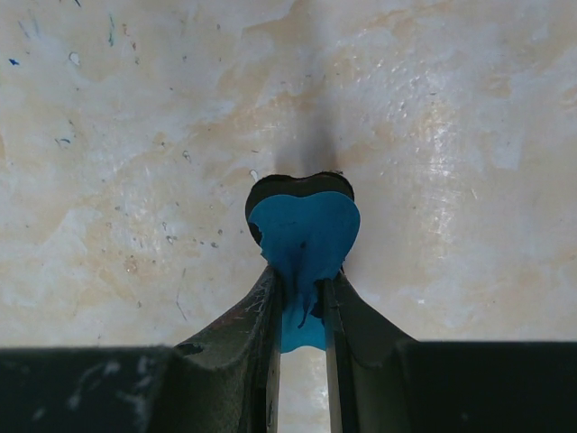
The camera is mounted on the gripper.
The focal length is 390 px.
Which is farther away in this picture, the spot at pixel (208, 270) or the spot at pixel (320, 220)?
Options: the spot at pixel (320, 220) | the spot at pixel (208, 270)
the spot at pixel (208, 270)

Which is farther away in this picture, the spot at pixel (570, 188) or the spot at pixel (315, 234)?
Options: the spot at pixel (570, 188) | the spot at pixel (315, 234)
the spot at pixel (570, 188)

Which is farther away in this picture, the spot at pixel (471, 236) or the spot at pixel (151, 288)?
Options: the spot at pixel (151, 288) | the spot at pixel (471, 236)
the spot at pixel (151, 288)

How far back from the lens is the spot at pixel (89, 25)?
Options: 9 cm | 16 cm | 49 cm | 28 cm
16 cm

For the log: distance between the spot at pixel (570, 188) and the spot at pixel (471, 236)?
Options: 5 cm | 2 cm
5 cm

